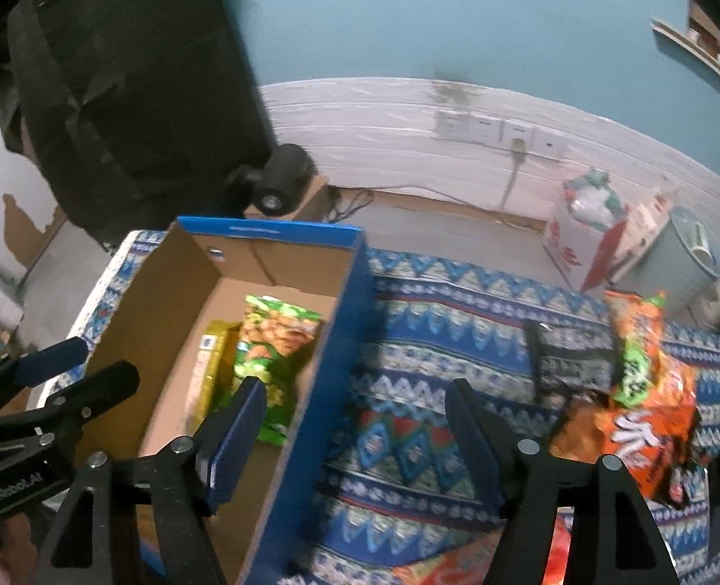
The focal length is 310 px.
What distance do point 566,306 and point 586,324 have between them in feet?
0.105

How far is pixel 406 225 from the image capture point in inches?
36.14

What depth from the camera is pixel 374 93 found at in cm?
69.2

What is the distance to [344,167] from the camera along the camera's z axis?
36.68 inches

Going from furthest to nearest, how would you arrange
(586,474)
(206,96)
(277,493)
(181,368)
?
(206,96) > (181,368) > (277,493) > (586,474)

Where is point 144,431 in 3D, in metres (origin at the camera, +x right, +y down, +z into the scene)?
(-0.254, 0.162, 0.279)

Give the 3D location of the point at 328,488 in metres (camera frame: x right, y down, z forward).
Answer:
(-0.027, 0.171, 0.235)

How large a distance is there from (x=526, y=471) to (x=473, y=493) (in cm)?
21.3

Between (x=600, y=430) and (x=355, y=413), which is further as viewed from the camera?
(x=355, y=413)

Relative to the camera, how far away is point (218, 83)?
60.7 cm

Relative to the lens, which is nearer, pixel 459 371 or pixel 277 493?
pixel 277 493

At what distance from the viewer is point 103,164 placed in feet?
1.444

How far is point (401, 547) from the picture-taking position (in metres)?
0.193

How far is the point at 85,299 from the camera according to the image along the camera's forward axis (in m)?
0.997

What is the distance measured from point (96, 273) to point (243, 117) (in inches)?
40.39

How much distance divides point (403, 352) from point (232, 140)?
759 millimetres

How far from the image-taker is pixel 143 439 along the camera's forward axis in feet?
0.899

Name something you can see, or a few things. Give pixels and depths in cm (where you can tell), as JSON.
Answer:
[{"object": "dark packet", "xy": [571, 361], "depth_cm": 24.2}, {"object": "cable", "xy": [515, 148]}, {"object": "dark chair", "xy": [130, 102], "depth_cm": 41.4}, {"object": "green bag", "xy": [272, 351], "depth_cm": 26.9}, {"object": "patterned tablecloth", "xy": [419, 331], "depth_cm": 30.0}, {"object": "grey bin", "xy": [694, 259]}]
